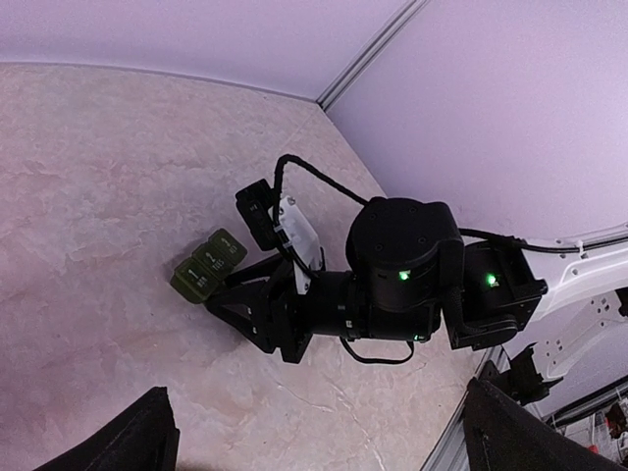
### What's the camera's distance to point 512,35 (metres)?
0.587 m

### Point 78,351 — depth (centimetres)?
22.1 cm

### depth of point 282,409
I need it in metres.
0.311 m

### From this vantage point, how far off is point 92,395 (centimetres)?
21.0 cm

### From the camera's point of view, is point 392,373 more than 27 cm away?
yes

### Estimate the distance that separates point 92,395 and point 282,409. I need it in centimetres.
17.8 cm

